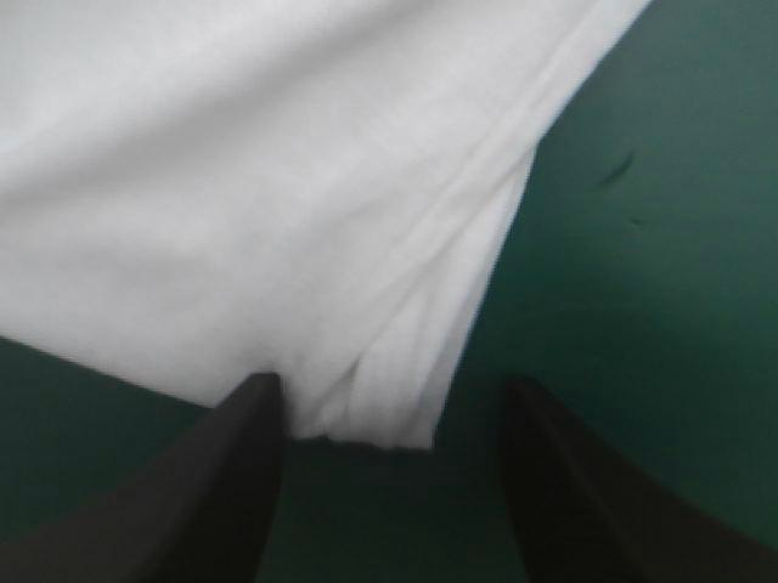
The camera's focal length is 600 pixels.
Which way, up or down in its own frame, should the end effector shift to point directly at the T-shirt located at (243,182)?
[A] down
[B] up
[B] up
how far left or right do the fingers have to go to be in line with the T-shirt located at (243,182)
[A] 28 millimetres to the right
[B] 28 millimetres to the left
[B] 28 millimetres to the left
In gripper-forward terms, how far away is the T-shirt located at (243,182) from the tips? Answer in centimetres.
0.8 centimetres
